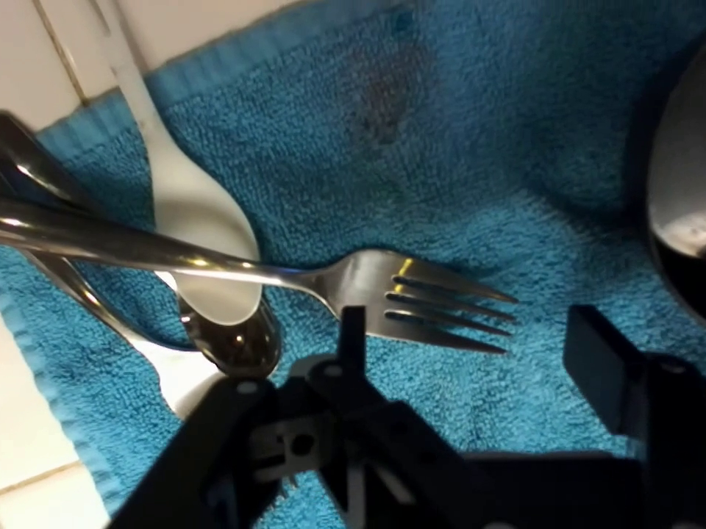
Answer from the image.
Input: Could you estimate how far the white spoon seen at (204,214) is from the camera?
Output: 7.1 in
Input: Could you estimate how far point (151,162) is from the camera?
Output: 7.1 in
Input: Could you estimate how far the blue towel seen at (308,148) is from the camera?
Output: 7.0 in
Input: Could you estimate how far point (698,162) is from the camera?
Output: 6.6 in
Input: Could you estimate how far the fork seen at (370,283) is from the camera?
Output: 7.1 in
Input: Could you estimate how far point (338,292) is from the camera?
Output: 7.1 in
